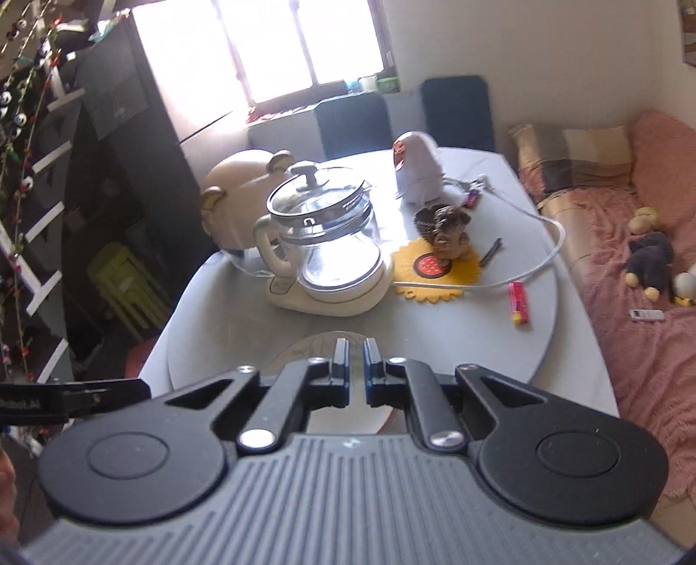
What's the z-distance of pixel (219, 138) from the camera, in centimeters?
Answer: ~153 cm
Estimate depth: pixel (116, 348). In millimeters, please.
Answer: ~1674 mm
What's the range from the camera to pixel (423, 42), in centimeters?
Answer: ~132 cm
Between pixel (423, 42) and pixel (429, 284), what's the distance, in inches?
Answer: ~56 in
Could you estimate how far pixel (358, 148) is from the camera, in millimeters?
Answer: ~1527 mm
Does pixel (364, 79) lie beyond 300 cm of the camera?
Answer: no
